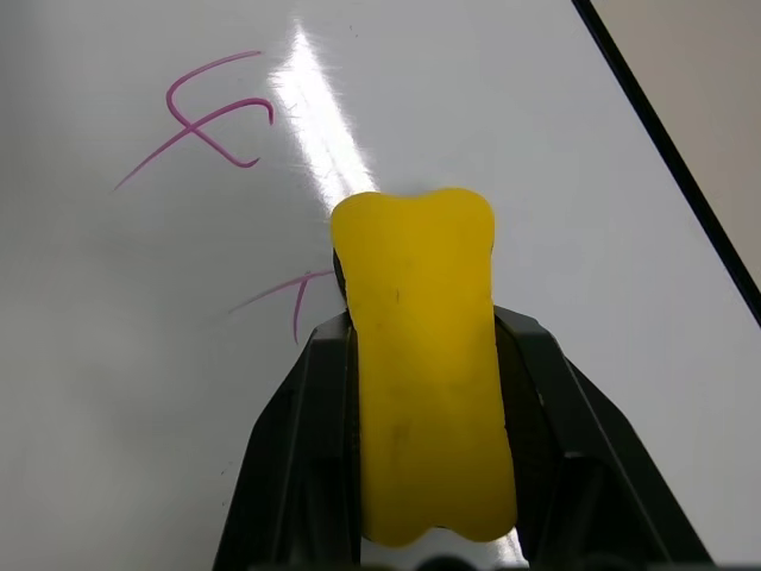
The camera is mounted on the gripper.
Measured end to end, the eraser at (422, 358) is approximately 0.06 m.
Measured from the camera, the eraser at (422, 358) is 0.08 m away.
